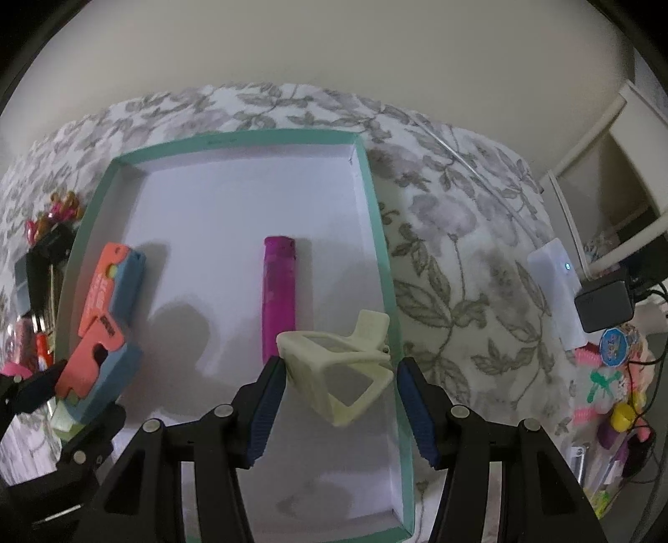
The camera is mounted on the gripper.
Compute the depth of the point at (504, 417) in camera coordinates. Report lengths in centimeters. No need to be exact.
16 cm
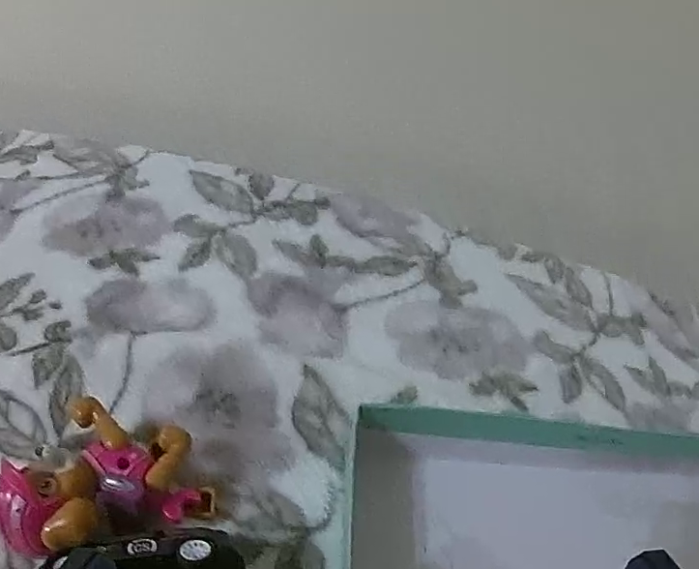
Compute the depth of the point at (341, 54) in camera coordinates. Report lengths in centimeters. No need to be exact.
36 cm
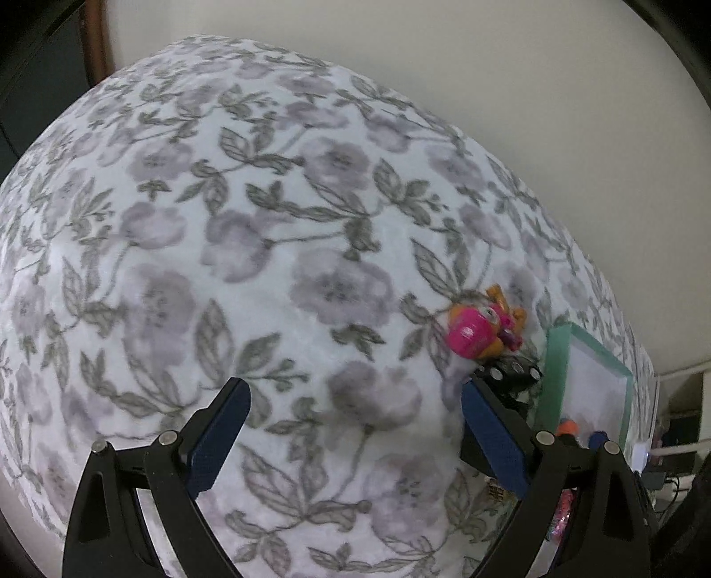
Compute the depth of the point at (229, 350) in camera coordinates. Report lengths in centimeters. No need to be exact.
16 cm
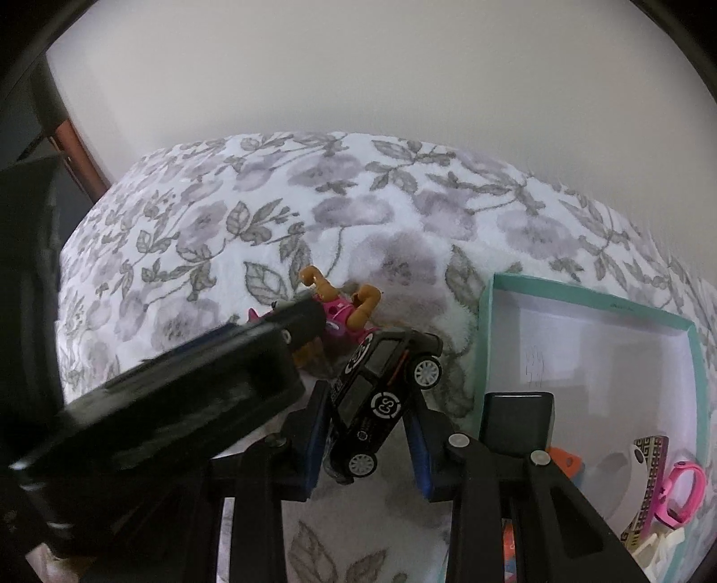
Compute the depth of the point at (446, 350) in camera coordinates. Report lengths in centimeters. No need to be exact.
15 cm
